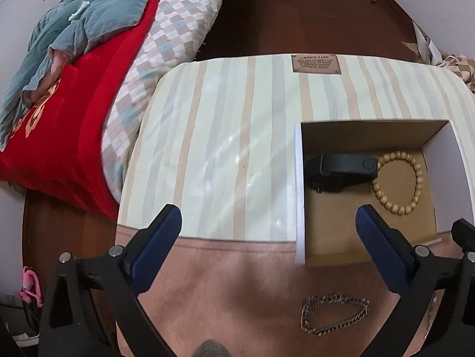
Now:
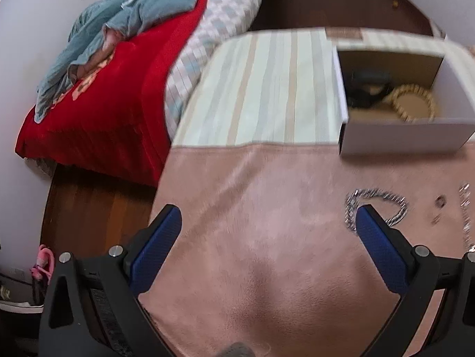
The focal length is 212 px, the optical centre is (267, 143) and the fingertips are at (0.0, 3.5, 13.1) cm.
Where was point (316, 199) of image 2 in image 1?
[270, 303]
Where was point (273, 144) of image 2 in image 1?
[220, 240]
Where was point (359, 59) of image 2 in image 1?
[330, 131]
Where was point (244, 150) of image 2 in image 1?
[190, 245]
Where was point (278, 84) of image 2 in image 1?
[226, 148]
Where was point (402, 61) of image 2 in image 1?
[387, 129]
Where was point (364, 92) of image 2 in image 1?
[335, 178]
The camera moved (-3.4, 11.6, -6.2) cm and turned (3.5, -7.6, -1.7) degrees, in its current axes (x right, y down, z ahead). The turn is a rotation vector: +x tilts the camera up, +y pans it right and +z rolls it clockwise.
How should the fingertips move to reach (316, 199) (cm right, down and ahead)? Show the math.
Same point in image 1: (270, 303)
Lens distortion: too large to triangulate
Depth ≈ 22.6 cm
Right of the camera ≈ 5.4 cm
Down from the camera ≈ 6.2 cm
From the fingertips = (right, down, depth) - fingertips = (5.4, 6.2, 22.6) - (0.0, 3.5, 13.1) = (5.4, 2.7, 9.5) cm
Between the fingers? no
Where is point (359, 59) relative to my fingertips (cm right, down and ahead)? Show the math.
Same point in image 1: (330, 131)
Lens distortion: too large to triangulate
Depth ≈ 25.0 cm
Right of the camera ≈ 12.5 cm
Down from the camera ≈ -11.3 cm
From the fingertips = (right, down, depth) - fingertips = (12.5, -11.3, 25.0) - (0.0, 3.5, 13.1) = (12.5, -14.8, 11.9) cm
Between the fingers? no
